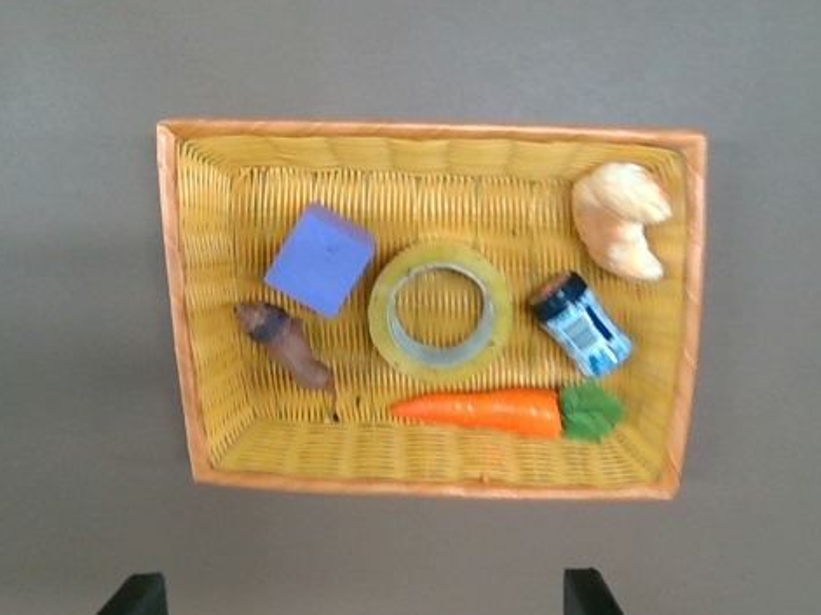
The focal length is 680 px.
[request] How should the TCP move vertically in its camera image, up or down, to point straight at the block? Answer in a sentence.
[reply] It's up.
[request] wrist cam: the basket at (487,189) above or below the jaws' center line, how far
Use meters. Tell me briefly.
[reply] Looks like 0.13 m up.
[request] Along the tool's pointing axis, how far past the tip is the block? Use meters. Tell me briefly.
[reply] Estimated 0.35 m.
